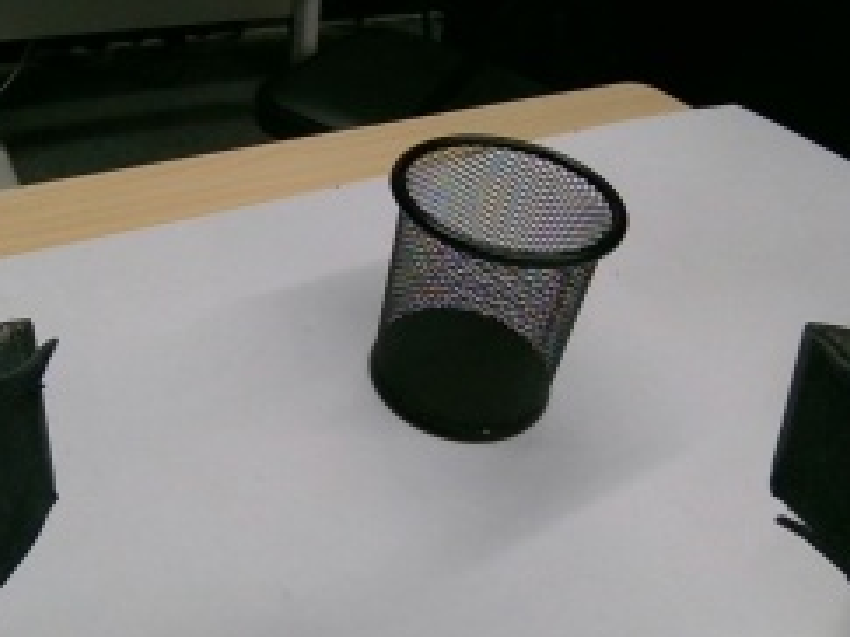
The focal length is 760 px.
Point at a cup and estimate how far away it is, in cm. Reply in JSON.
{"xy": [494, 292], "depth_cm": 27.0}
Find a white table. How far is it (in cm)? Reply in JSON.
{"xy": [236, 614], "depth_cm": 25.3}
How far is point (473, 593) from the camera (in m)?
0.27
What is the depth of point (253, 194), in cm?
48.3
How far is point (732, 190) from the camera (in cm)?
52.3
